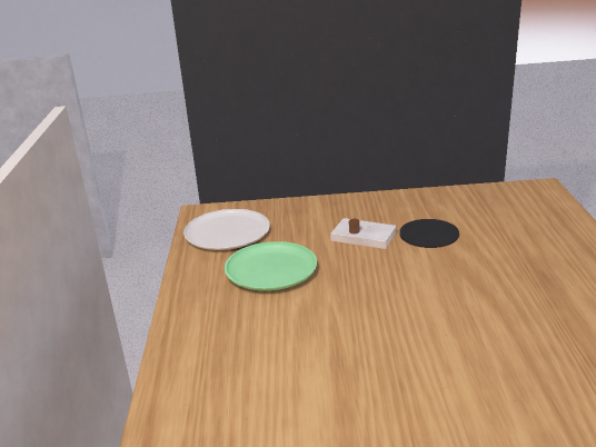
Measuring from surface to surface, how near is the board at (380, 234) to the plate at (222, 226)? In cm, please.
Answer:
~11.1 centimetres.
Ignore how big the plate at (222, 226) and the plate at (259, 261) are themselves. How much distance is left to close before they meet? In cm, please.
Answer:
~1.6 centimetres.
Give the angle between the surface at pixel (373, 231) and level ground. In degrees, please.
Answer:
~0°.
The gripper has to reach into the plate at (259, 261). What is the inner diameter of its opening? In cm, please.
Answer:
~13.8 centimetres.
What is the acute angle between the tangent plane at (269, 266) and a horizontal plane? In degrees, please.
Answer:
~0°.
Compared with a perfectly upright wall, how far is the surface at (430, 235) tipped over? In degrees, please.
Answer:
~90°.
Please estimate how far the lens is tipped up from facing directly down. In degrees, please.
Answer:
~63°.
